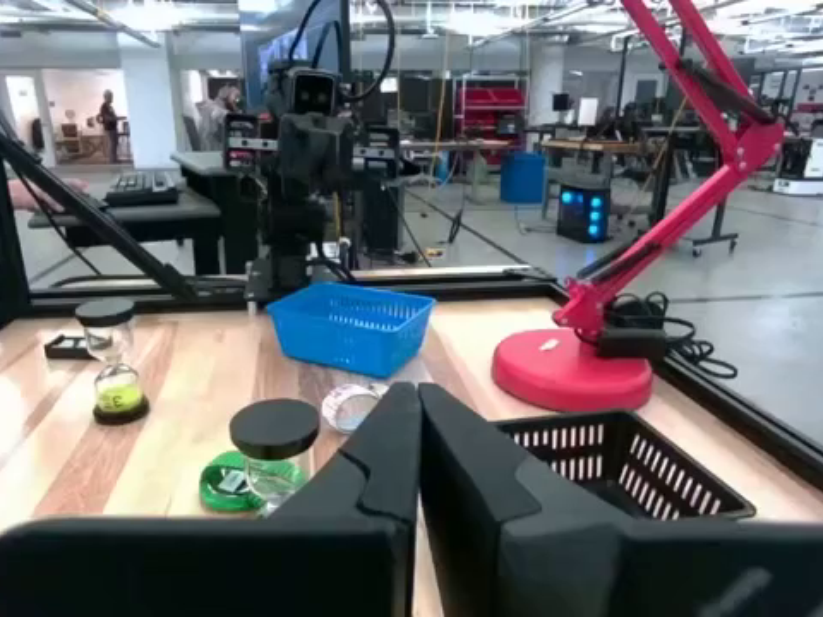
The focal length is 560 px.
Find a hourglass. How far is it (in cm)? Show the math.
Pixel: (102, 316)
Opposite edges: (103, 301), (121, 421)
Span in the image = √((121 - 103)² + (421 - 301)²) = 121 px
Real span ≈ 10.4 cm
Distance from the camera = focal length · real span / span in the image = 560 · 10.4 / 121 = 48.1 cm
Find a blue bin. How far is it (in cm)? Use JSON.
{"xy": [350, 328], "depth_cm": 55.1}
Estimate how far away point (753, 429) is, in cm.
44.6
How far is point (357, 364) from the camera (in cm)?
56.4
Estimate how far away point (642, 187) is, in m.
4.973
